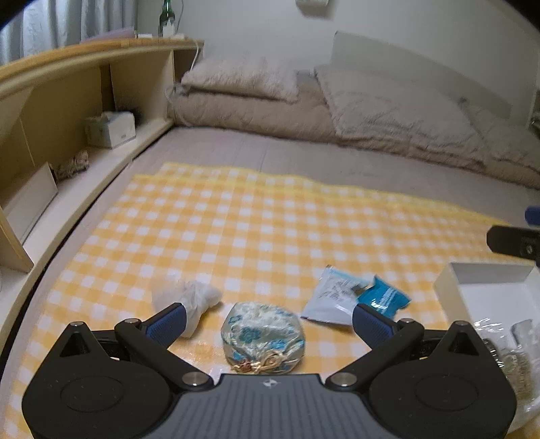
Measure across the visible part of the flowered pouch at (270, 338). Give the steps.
Physical size ≈ 8.3 cm
Edges: (221, 338), (305, 338)
Size in the image = 305 - 221 = 84 px
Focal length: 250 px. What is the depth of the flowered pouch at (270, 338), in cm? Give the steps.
Depth = focal length × physical size / size in the image = 250 × 8.3 / 84 = 24.7 cm
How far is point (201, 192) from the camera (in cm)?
46.2
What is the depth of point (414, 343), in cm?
7.7
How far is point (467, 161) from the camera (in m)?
0.726
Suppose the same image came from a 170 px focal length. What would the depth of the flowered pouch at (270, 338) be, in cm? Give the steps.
Depth = focal length × physical size / size in the image = 170 × 8.3 / 84 = 16.8 cm
